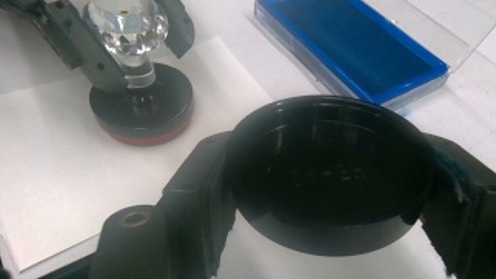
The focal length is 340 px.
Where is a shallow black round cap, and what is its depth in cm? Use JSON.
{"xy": [330, 159], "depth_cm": 11.8}
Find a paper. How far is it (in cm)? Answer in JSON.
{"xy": [62, 174], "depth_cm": 16.2}
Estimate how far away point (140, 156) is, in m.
0.176
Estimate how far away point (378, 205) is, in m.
0.096
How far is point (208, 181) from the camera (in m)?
0.077
